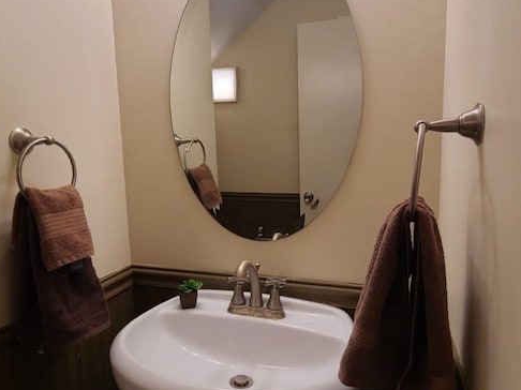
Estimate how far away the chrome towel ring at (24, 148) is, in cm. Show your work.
Opposite edges: (15, 162), (76, 162)
Real size ≈ 14.5 cm
Apparent size = 76 - 15 = 61 px
Focal length ≈ 410 px
Distance from the camera = focal length × real size / apparent size = 410 × 14.5 / 61 = 97.5 cm
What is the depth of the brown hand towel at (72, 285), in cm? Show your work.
Opposite edges: (26, 187), (68, 346)
Real size ≈ 37.9 cm
Apparent size = √((68 - 26)² + (346 - 187)²) = 164 px
Distance from the camera = focal length × real size / apparent size = 410 × 37.9 / 164 = 94.8 cm
